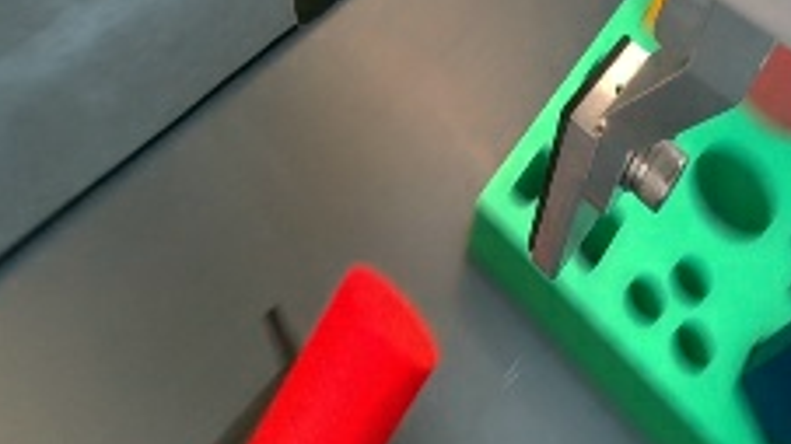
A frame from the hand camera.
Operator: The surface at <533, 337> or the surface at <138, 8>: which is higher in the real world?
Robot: surface at <138, 8>
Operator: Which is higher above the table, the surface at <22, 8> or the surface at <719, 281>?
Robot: surface at <22, 8>
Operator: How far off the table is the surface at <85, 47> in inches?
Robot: 1.9
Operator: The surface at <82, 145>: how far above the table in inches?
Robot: 0.9
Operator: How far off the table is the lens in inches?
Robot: 13.4
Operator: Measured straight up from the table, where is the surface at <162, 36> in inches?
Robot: 1.4
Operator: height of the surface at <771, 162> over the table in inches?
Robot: 1.9
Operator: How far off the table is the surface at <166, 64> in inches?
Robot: 1.1
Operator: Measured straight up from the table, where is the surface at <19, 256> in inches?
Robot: 0.0
